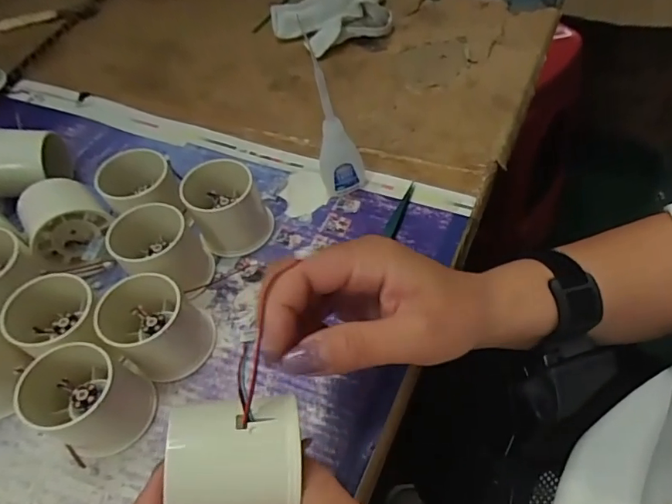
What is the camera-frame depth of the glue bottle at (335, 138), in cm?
36.0
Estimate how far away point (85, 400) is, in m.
0.268
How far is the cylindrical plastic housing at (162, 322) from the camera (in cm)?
31.8
